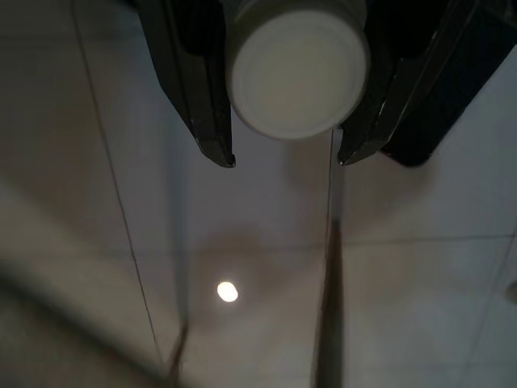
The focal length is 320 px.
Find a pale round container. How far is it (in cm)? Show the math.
Position in the image: (299, 54)
Opposite edges: (226, 69), (367, 69)
Size in the image = 367 - 226 = 141 px
Actual size ≈ 3.2 cm
Distance = focal length · actual size / size in the image = 320 · 3.2 / 141 = 7.3 cm
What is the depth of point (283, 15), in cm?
6.5
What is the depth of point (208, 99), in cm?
8.1
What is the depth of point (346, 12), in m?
0.063
